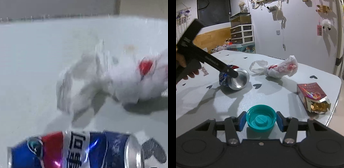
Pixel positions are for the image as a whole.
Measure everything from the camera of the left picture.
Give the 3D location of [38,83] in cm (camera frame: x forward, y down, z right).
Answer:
(27.2, -0.1, -5.2)

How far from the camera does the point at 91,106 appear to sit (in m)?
0.25

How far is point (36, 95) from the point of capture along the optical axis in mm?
259

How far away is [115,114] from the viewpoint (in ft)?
0.79

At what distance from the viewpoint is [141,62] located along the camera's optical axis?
242 millimetres

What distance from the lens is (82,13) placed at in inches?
37.00

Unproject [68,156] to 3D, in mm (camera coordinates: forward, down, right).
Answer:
(120, 37, -8)

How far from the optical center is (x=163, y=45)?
0.33 meters

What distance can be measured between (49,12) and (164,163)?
836 millimetres

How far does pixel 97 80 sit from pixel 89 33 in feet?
0.42

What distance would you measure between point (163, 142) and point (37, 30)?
0.24 metres

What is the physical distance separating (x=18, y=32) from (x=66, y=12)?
2.025ft

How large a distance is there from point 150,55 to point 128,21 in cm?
9.0

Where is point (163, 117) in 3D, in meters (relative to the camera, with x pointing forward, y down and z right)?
(0.239, 0.034, 0.083)

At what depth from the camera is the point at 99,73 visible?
9.58 inches

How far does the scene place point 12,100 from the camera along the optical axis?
25.4 centimetres

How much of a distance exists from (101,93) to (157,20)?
0.659 feet

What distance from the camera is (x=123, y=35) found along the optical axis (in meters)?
0.35
